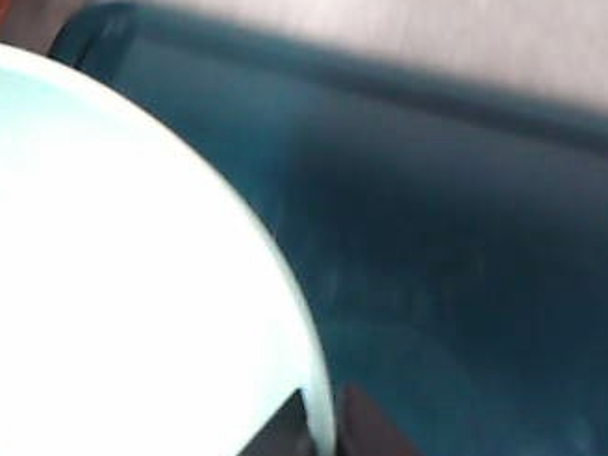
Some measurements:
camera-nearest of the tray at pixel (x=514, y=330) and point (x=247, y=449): point (x=247, y=449)
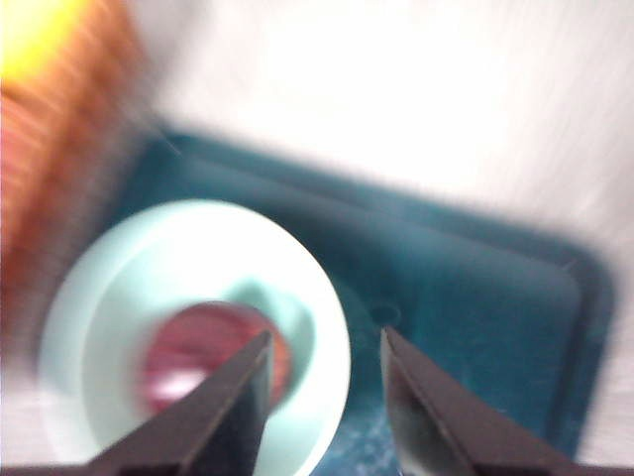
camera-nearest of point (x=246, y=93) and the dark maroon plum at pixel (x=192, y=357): the dark maroon plum at pixel (x=192, y=357)
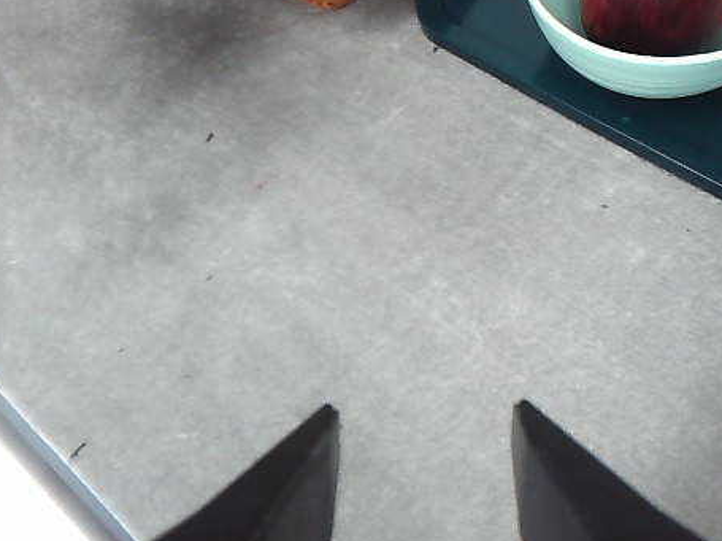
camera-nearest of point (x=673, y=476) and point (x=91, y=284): point (x=673, y=476)
